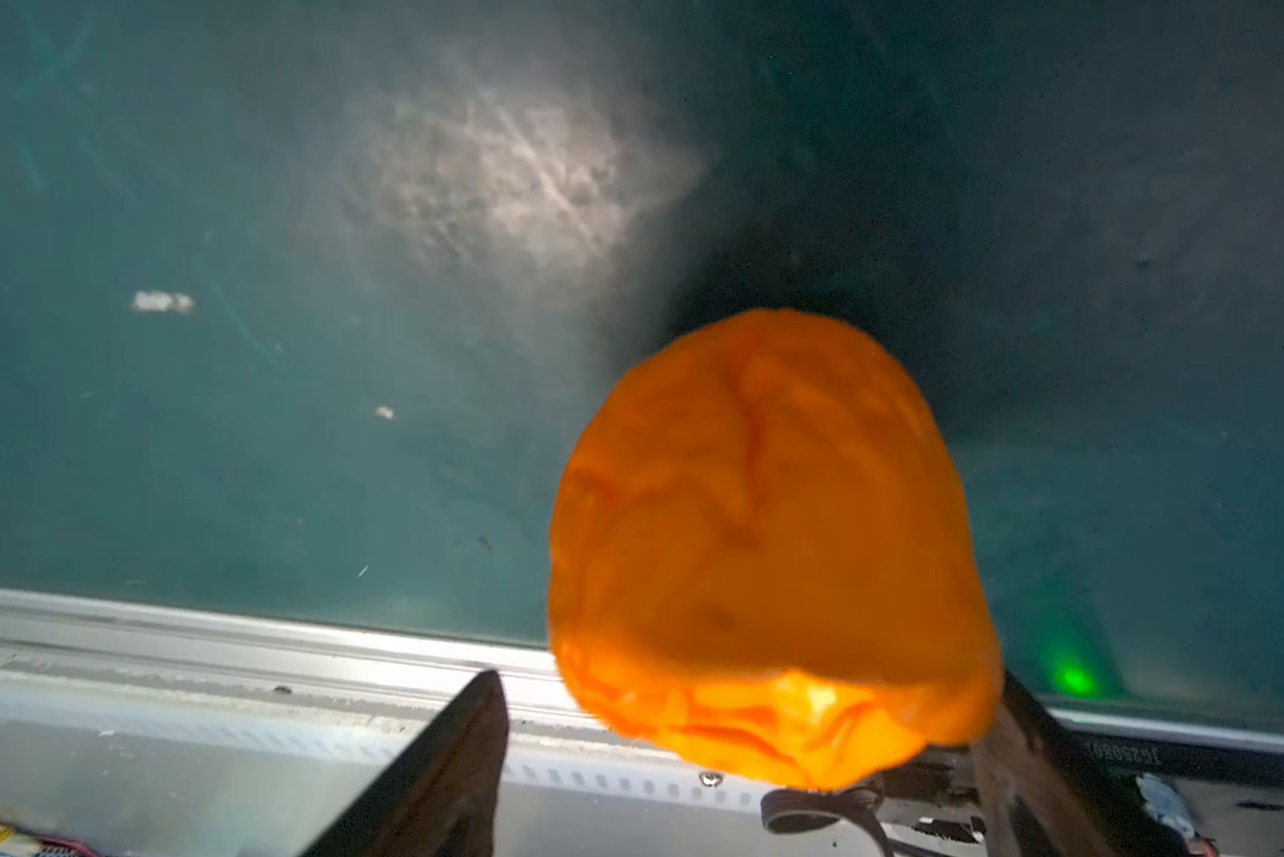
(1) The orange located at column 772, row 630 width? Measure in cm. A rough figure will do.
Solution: My estimate is 6 cm.
